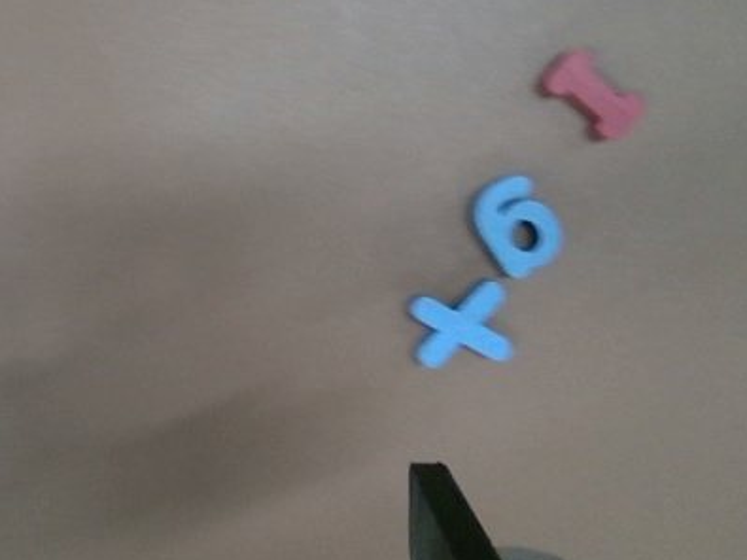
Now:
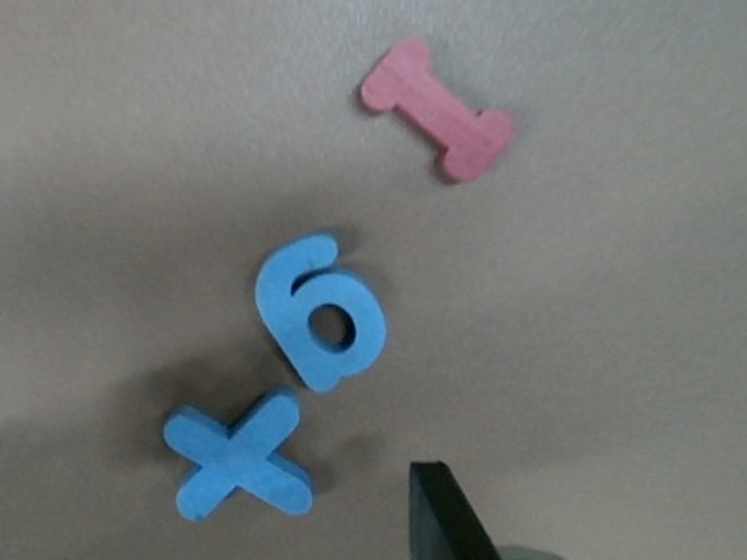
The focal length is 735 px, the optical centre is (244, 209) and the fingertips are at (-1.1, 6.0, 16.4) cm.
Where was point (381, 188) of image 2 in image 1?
[554, 144]
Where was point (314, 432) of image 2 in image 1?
[514, 304]
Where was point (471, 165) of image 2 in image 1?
[618, 129]
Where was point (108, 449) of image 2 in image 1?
[365, 320]
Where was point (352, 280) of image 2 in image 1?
[540, 205]
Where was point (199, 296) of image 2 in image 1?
[432, 217]
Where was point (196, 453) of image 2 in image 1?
[433, 321]
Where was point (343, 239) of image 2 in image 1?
[533, 178]
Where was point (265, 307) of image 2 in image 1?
[480, 223]
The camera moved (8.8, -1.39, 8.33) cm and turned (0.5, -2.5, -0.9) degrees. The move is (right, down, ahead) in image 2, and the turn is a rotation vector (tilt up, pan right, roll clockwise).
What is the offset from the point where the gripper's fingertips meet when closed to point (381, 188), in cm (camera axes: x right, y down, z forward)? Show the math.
In image 1: (554, 144)
Lens distortion: small
With the camera's turn undone = (554, 144) rotated by (-0.5, 2.5, 0.9) degrees = (593, 154)
Disparity in x = 593 - 381 = 212 px
Pixels from centre = 593 - 244 = 349 px
Depth = (focal length · move right - pixels from centre · move ahead) / disparity = (735 · 8.8 - 349 · 8.33) / 212 = (6468 - 2907.17) / 212 = 3560.83 / 212 = 16.8 cm
Right of the camera = (x - centre x) · depth / focal length = (381 - 244) · 16.8 / 735 = 3.1 cm
Down from the camera = (y - centre y) · depth / focal length = (188 - 209) · 16.8 / 735 = -0.5 cm
Offset = (right, down, depth) - fingertips = (3.1, -0.5, 16.8) - (-1.1, 6.0, 16.4) = (4.2, -6.5, 0.4) cm
Between the fingers? no
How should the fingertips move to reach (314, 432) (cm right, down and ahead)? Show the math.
In image 1: (514, 304)
Lens distortion: small
With the camera's turn undone = (514, 304) rotated by (-0.5, 2.5, 0.9) degrees = (550, 317)
Disparity in x = 550 - 314 = 236 px
Pixels from centre = 550 - 244 = 306 px
Depth = (focal length · move right - pixels from centre · move ahead) / disparity = (735 · 8.8 - 306 · 8.33) / 236 = (6468 - 2548.98) / 236 = 3919.02 / 236 = 16.6 cm
Right of the camera = (x - centre x) · depth / focal length = (314 - 244) · 16.6 / 735 = 1.6 cm
Down from the camera = (y - centre y) · depth / focal length = (432 - 209) · 16.6 / 735 = 5.0 cm
Offset = (right, down, depth) - fingertips = (1.6, 5.0, 16.6) - (-1.1, 6.0, 16.4) = (2.7, -1.0, 0.2) cm
Between the fingers? maybe
